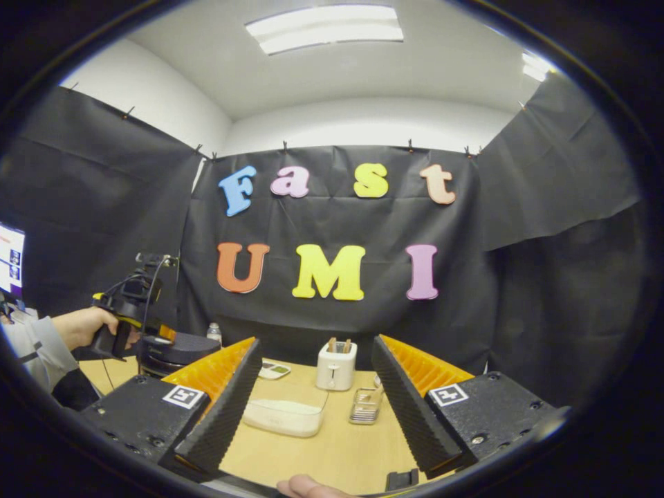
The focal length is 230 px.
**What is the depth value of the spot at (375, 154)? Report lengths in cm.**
Looks like 132.9cm.

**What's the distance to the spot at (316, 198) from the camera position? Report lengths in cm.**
About 126.6cm from the camera.

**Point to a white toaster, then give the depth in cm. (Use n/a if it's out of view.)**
(335, 365), 64.7cm

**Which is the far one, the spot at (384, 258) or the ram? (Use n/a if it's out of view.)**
n/a

